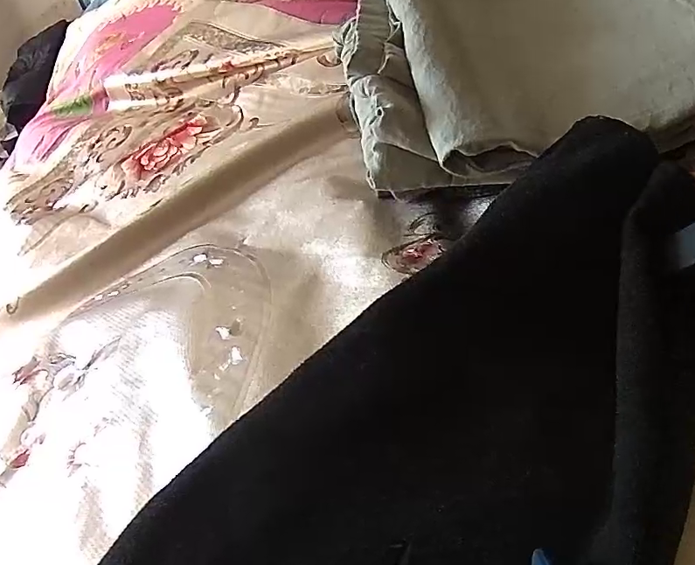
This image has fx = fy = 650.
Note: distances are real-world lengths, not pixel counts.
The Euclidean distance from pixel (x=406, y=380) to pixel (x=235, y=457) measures 51 millimeters.
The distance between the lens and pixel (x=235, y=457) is 171 millimeters.
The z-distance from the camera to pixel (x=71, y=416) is 310 millimeters.
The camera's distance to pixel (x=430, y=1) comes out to 320 millimeters.
